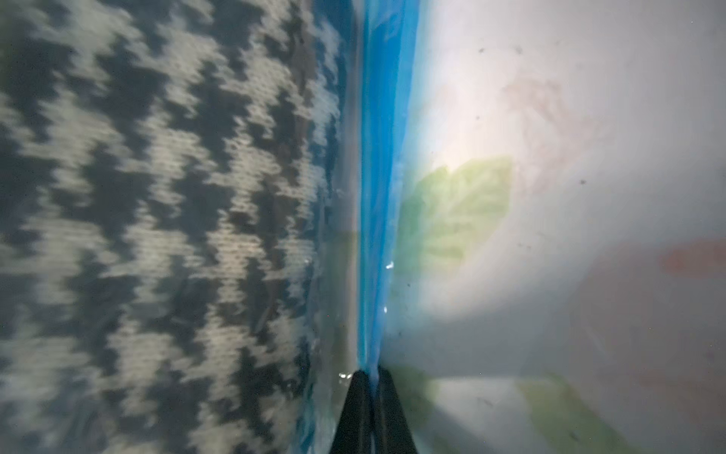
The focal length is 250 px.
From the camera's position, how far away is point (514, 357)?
0.07 metres

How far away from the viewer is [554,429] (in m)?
0.07

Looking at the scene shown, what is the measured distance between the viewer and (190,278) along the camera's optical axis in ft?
0.20

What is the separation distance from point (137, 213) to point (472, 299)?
91mm

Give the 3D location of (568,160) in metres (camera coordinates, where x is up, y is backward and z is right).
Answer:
(0.018, -0.067, 0.053)

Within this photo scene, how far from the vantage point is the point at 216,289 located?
6.5 cm

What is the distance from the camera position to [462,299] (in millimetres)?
81

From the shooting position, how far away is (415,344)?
89 millimetres

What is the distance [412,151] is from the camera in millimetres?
88

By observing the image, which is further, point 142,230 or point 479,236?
point 479,236

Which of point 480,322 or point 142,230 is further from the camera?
point 480,322

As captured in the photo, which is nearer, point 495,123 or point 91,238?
point 91,238

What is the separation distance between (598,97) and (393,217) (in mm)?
61

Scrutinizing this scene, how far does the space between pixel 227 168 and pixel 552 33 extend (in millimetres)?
91

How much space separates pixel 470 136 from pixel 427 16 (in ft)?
0.14

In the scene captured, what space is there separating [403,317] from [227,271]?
0.194 feet

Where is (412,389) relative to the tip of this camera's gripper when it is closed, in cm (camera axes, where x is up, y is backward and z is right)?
(-0.1, 0.5, 1.7)

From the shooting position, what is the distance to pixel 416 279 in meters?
0.09

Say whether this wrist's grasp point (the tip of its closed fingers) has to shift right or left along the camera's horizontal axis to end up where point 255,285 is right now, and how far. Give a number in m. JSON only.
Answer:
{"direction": "left", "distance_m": 0.031}

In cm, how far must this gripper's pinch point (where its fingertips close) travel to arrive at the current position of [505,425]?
4.6

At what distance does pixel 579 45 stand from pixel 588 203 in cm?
3.8

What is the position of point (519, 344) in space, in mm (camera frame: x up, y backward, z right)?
(-30, -73, 45)

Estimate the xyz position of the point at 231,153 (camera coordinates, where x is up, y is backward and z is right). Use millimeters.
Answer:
(19, -65, -33)

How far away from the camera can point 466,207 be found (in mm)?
80
